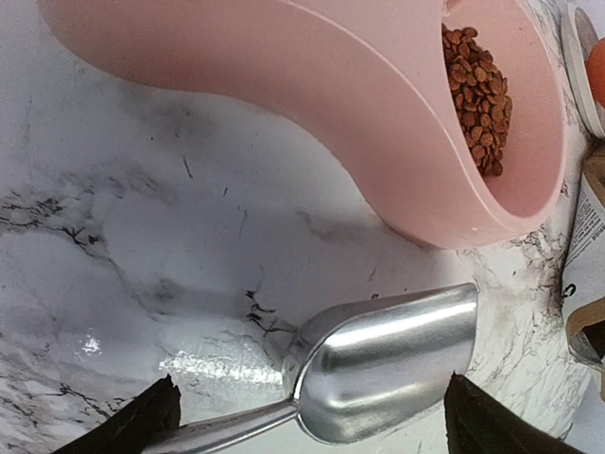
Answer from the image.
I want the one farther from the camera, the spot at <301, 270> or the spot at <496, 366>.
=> spot at <496, 366>
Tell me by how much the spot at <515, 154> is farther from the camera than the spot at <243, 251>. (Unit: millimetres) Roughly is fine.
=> 43
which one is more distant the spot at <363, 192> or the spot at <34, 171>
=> spot at <363, 192>
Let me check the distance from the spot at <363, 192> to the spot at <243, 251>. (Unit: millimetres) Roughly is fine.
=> 60
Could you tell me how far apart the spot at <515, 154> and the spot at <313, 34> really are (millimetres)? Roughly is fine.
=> 157
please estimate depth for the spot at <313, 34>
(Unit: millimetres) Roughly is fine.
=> 77
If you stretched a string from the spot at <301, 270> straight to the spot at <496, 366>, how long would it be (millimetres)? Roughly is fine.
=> 214
